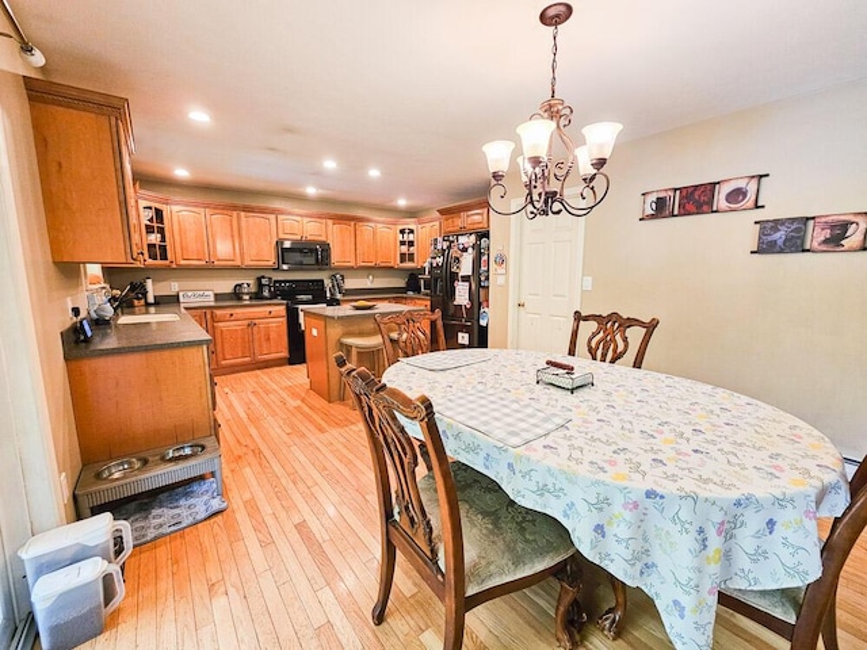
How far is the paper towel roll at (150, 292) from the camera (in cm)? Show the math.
Edge pixels: (148, 277), (151, 304)
Physical size: about 32.0 cm
Size in the image = sqrt((151 - 148)^2 + (304 - 277)^2) = 27 px
Focal length: about 360 px
Distance = focal length * physical size / size in the image = 360 * 32.0 / 27 = 426.7 cm
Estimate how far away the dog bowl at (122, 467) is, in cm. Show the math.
Edge pixels: (95, 476), (148, 459)
Physical size: about 27.9 cm
Size in the image = sqrt((148 - 95)^2 + (476 - 459)^2) = 56 px
Distance = focal length * physical size / size in the image = 360 * 27.9 / 56 = 179.4 cm
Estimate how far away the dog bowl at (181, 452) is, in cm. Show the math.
Edge pixels: (162, 457), (205, 446)
Physical size: about 24.6 cm
Size in the image = sqrt((205 - 162)^2 + (457 - 446)^2) = 44 px
Distance = focal length * physical size / size in the image = 360 * 24.6 / 44 = 201.3 cm
